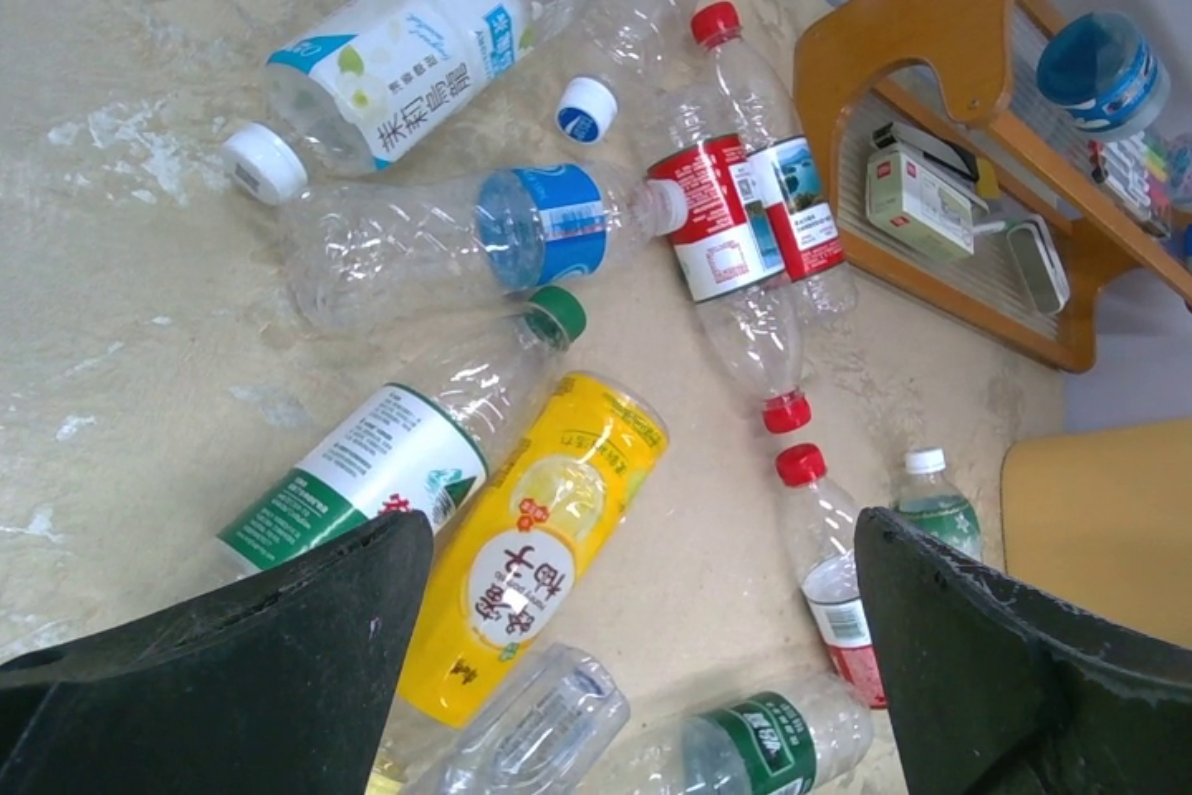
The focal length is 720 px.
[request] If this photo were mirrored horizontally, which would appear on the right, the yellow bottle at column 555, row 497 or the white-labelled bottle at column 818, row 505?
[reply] The yellow bottle
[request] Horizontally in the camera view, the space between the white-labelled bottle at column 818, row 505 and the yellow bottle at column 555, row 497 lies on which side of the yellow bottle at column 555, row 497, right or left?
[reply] Right
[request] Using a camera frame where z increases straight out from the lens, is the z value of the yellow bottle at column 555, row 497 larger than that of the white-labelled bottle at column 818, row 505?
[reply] No
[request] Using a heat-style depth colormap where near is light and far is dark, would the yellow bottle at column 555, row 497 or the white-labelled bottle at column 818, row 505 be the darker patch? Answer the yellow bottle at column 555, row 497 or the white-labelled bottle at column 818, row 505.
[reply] The white-labelled bottle
